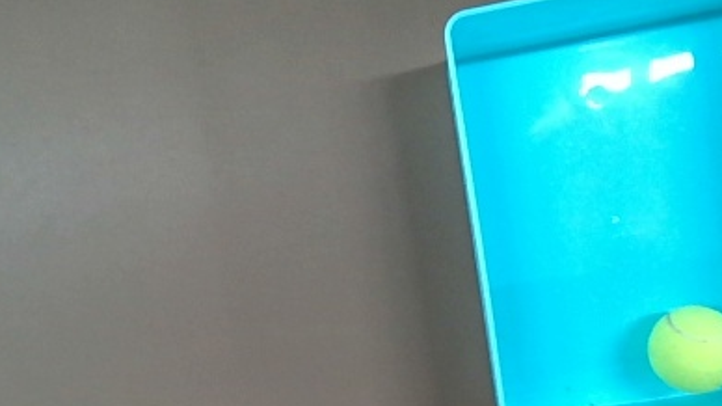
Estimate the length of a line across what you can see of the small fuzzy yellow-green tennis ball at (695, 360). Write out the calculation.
True span ≈ 6.5 cm
Edge pixels: (695, 306), (695, 392)
Span in pixels = 392 − 306 = 86 px
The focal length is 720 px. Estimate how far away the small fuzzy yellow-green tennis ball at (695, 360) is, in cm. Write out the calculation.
Depth = focal length × true span ÷ span in pixels = 720 × 6.5 ÷ 86 = 54.4 cm
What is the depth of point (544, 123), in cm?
57.0
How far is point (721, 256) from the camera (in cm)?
56.9
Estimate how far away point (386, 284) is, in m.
0.60
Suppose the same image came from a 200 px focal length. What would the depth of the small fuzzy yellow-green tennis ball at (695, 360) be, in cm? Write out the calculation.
Depth = focal length × true span ÷ span in pixels = 200 × 6.5 ÷ 86 = 15.1 cm
